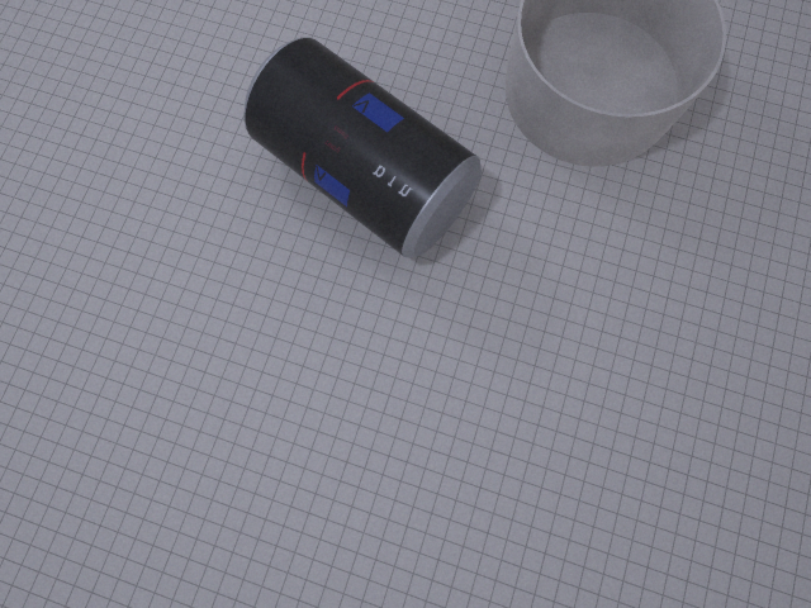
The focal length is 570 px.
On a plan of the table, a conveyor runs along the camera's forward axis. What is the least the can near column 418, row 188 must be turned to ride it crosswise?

About 40 deg

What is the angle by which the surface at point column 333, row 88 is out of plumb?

About 81 deg

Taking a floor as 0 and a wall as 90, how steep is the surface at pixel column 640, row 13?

About 87 deg

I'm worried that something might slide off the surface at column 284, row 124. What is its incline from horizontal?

About 46 deg

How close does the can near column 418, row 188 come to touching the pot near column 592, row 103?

About 0.047 m

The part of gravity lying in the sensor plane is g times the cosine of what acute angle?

About 76 deg

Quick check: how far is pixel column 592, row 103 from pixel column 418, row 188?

About 0.148 m

